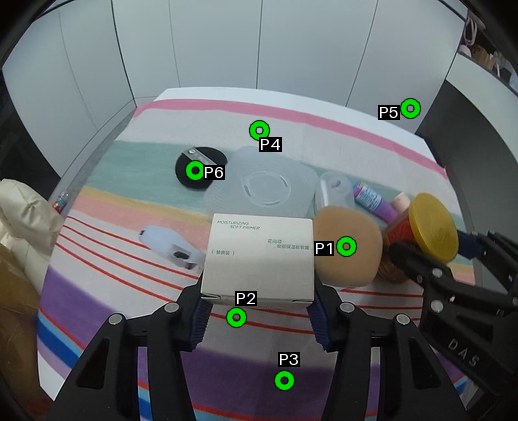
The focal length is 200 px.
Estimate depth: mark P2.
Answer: Roughly 5.2 in.
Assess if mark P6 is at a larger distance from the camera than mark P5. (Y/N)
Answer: N.
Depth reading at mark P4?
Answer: Roughly 9.2 in.
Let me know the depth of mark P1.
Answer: Roughly 5.1 in.
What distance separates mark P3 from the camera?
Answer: Roughly 4.3 in.
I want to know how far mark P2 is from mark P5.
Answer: Roughly 45.5 in.
